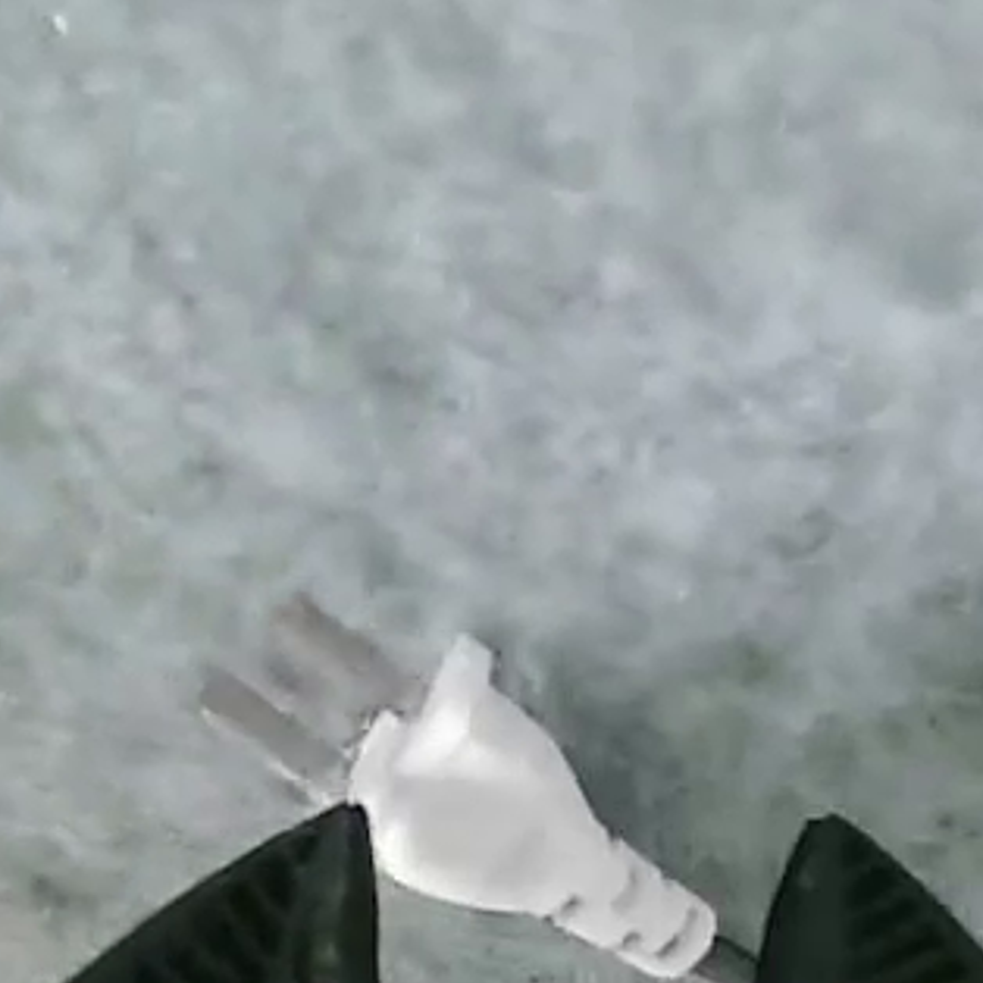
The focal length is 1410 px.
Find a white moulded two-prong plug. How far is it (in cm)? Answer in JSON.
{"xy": [480, 818], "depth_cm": 12.4}
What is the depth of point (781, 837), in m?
0.143
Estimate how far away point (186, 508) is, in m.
0.130
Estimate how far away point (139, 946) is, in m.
0.105
